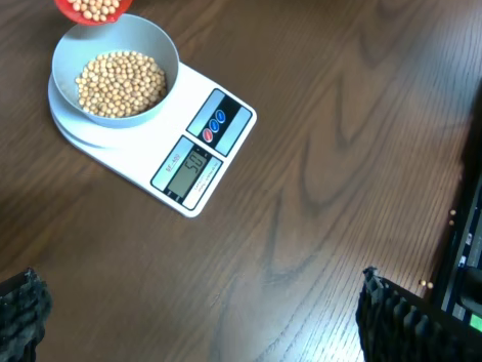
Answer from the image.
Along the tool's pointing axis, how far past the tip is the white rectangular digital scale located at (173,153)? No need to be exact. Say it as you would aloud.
Eleven inches
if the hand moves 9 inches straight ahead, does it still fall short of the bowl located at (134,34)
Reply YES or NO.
YES
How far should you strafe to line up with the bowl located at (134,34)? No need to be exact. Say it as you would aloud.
Left: three inches
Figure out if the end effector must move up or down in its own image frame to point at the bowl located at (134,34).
Up
